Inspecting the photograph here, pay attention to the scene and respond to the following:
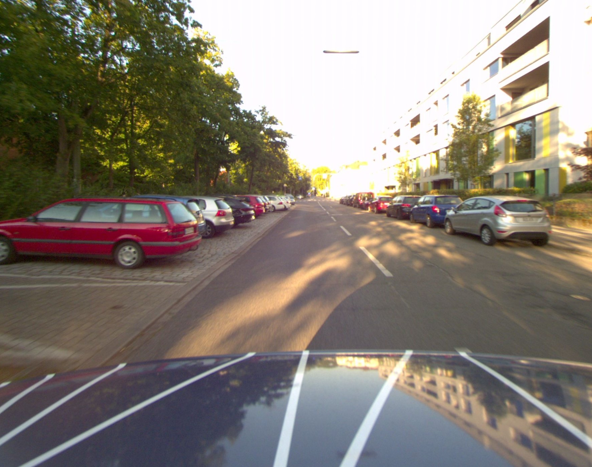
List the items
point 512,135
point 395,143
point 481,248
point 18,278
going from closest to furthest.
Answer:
point 18,278 → point 481,248 → point 512,135 → point 395,143

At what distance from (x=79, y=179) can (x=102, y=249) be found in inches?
321

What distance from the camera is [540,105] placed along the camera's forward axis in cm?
1886

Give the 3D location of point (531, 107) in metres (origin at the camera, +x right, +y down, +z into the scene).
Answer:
(16.38, -8.78, 19.76)

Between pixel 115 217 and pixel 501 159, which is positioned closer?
pixel 115 217

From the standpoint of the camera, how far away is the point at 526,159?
69.3 feet

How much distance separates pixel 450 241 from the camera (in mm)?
10514

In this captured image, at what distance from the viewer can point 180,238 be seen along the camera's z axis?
21.6ft

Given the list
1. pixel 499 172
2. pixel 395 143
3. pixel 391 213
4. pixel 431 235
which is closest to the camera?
pixel 431 235

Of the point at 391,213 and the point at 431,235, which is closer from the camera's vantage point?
the point at 431,235

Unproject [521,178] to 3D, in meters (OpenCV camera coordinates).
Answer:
(16.59, -4.08, 21.57)

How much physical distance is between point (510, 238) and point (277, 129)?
2831cm

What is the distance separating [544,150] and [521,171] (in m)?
2.56

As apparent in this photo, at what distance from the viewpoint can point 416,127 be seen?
140 ft

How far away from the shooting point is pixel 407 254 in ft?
27.0

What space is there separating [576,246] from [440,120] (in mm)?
29960

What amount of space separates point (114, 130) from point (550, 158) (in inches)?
1010

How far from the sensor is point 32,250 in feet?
20.8

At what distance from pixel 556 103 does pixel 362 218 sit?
46.1 ft

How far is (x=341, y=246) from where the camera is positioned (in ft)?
31.7

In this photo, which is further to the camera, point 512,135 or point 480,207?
point 512,135

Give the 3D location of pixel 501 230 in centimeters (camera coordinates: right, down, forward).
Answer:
(569, -10, 827)

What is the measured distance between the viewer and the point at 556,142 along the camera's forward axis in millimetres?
18025
